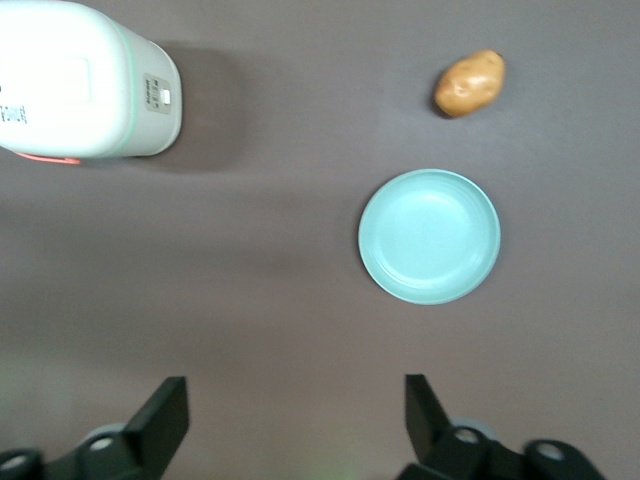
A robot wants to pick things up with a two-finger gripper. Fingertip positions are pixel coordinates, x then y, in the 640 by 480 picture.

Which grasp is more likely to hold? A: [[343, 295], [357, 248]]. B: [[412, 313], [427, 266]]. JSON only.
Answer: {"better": "B", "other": "finger_hits_object"}

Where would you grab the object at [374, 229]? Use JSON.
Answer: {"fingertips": [[449, 254], [501, 272]]}

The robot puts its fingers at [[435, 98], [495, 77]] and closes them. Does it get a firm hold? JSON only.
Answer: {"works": false, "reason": "finger_hits_object"}

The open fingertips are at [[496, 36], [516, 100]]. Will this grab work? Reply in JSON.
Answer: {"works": false, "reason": "slips"}

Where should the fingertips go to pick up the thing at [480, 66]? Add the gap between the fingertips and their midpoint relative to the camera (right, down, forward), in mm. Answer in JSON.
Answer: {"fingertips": [[456, 55], [479, 116]], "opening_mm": 85, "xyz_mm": [189, -203, 504]}

